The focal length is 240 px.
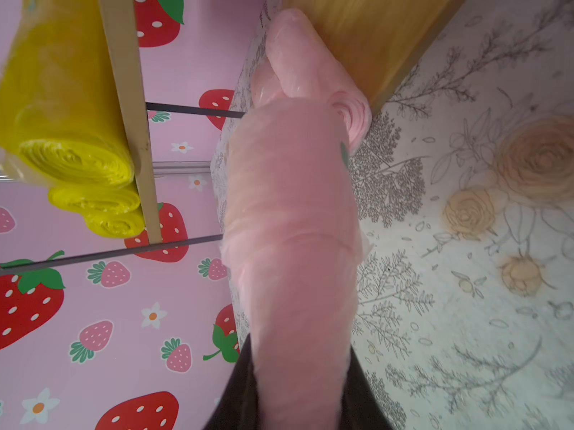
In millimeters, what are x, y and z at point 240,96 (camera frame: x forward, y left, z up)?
(482, 92, 222)

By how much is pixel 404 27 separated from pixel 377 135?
70mm

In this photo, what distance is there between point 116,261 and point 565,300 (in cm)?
84.3

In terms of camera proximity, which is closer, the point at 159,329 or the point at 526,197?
the point at 526,197

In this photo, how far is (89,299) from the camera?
647 millimetres

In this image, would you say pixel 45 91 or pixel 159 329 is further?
pixel 159 329

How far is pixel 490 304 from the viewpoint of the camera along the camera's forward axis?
0.464ft

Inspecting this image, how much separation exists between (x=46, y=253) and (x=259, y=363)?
32.44 inches

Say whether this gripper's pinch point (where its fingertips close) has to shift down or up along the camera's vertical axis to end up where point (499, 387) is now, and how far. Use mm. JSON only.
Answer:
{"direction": "down", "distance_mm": 48}

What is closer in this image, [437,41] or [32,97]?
[32,97]

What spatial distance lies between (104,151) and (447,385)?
26.5cm

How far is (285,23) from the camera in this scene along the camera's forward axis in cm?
21.6

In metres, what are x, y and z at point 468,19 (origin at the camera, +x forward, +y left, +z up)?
(0.133, -0.105, 0.105)

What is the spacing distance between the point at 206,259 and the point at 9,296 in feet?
1.444

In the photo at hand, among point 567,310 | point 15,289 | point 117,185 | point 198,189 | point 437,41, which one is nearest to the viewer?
point 567,310

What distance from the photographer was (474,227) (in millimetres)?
144

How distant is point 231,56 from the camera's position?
1.526 ft

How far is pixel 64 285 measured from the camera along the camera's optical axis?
63.3cm

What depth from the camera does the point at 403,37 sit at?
15.8 centimetres

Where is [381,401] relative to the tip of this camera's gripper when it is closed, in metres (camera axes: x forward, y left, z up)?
(0.133, -0.087, -0.117)

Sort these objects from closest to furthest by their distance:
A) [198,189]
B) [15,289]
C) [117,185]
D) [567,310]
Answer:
[567,310] < [117,185] < [15,289] < [198,189]

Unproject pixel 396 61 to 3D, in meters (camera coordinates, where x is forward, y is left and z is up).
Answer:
(0.165, -0.077, 0.101)

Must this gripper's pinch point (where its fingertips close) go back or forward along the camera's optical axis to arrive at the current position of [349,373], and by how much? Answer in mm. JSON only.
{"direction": "back", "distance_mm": 23}

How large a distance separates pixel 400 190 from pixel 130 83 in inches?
7.20

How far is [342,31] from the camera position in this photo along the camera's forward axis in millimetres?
208

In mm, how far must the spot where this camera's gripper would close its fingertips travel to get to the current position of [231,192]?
64

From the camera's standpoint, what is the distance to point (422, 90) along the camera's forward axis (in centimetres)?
16.1
